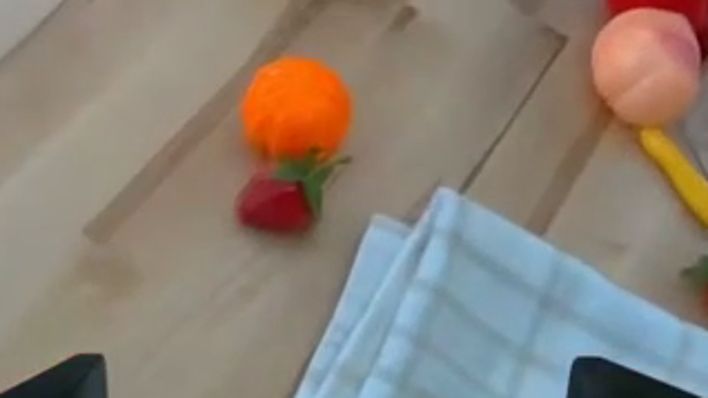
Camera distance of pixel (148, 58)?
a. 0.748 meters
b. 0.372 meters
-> b
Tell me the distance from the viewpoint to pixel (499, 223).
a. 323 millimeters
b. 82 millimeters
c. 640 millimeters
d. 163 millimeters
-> a
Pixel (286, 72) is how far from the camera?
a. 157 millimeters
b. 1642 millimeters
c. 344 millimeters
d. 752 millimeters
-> c
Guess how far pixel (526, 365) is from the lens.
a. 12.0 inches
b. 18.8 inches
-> a
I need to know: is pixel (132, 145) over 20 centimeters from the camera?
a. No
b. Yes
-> b
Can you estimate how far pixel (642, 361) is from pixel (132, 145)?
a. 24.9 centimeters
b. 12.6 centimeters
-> a
